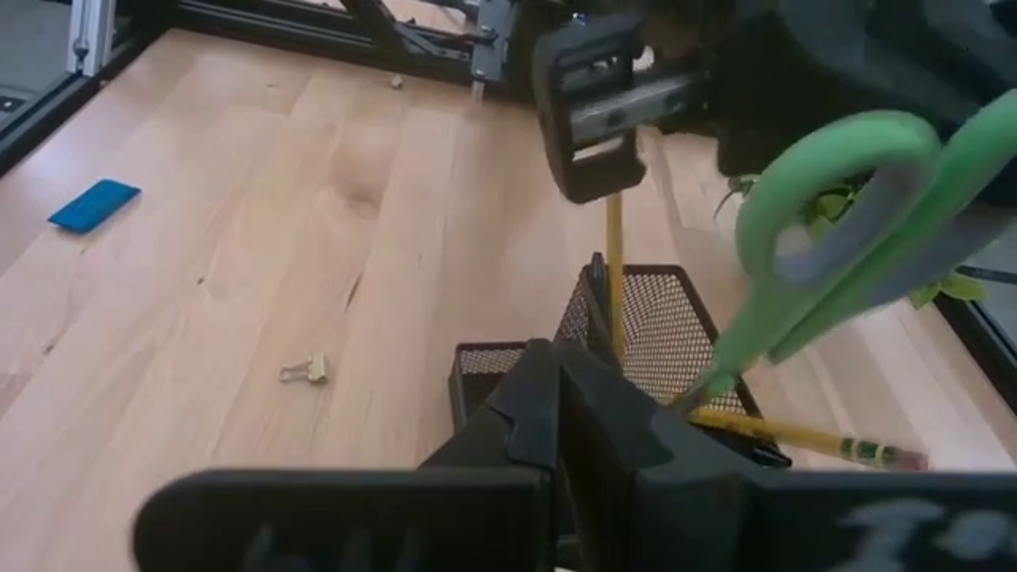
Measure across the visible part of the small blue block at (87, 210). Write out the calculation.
True size ≈ 4.4 cm
Edges: (64, 228), (123, 184)
Size in pixels = √((123 − 64)² + (228 − 184)²) = 74 px
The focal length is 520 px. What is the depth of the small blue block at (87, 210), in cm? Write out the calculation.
Distance from the camera = focal length × true size / size in pixels = 520 × 4.4 / 74 = 30.9 cm
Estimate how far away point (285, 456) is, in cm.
24.7
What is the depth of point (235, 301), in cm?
29.8
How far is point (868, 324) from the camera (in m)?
0.40
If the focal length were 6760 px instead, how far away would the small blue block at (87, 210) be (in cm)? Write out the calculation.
Distance from the camera = focal length × true size / size in pixels = 6760 × 4.4 / 74 = 401.9 cm
